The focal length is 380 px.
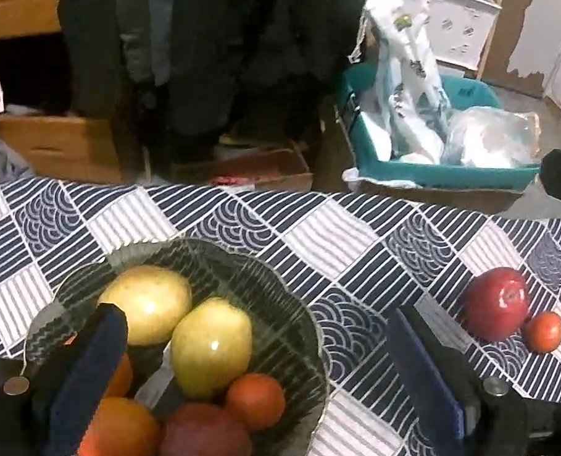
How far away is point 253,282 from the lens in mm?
332

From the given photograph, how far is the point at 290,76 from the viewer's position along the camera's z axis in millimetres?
596

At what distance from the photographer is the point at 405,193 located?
22.04 inches

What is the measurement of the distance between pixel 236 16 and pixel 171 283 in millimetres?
365

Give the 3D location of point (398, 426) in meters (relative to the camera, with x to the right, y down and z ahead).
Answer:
(0.098, 0.161, 0.267)

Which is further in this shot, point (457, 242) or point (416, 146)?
point (416, 146)

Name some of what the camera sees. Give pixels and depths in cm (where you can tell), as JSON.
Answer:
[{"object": "glass bowl", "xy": [307, 412]}, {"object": "dark red apple", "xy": [203, 447], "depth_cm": 20.5}, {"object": "small tangerine", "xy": [256, 401], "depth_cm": 25.4}, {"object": "tiny tangerine", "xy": [543, 332], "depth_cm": 32.6}, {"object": "checked tablecloth", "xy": [381, 233], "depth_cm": 39.5}]

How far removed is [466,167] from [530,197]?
2.623 ft

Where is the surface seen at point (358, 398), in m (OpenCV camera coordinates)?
(0.065, 0.139, 0.281)

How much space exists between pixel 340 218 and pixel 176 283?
186mm

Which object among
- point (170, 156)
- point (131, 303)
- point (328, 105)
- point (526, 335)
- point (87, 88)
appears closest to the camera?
point (131, 303)

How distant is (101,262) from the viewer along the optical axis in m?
0.31

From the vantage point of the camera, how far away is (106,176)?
809mm

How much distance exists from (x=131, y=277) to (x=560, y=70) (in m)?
2.10

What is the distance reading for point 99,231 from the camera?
369 mm

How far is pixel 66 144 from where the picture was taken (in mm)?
738

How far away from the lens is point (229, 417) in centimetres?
23.2

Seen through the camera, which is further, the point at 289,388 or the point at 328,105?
the point at 328,105
